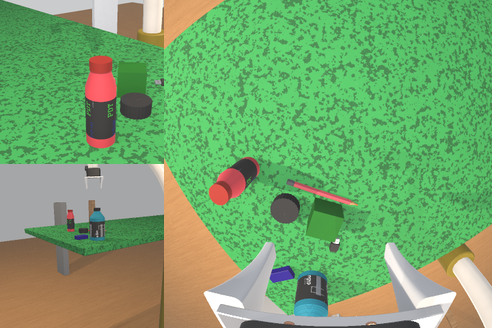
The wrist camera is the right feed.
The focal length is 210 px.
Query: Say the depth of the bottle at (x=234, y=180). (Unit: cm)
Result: 26.8 cm
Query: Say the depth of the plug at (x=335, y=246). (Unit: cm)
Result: 40.1 cm
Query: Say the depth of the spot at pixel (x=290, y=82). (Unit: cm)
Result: 32.7 cm
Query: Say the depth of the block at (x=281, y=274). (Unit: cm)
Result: 41.4 cm
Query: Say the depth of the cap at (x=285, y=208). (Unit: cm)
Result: 36.2 cm
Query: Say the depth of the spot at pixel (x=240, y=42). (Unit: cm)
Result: 30.4 cm
